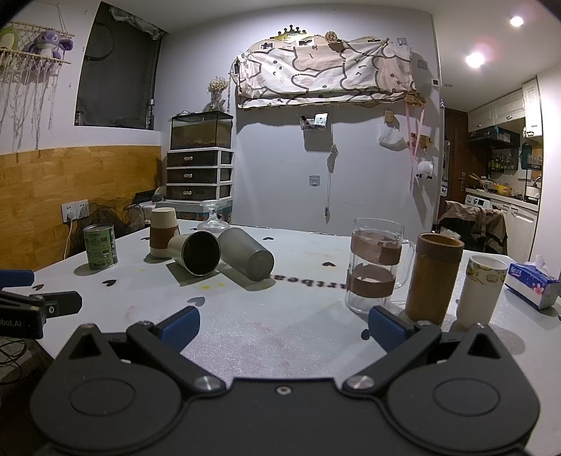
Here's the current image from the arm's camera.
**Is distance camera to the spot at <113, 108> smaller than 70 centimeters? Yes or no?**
no

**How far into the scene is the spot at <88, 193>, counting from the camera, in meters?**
Around 1.003 meters.

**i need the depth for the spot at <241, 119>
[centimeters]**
Maybe 132.4 centimeters.

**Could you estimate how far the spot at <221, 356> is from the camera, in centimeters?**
The depth is 26.1 centimeters.

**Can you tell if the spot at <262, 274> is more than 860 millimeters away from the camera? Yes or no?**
no

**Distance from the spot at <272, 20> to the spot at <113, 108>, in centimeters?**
Straight line: 105.8 centimeters.

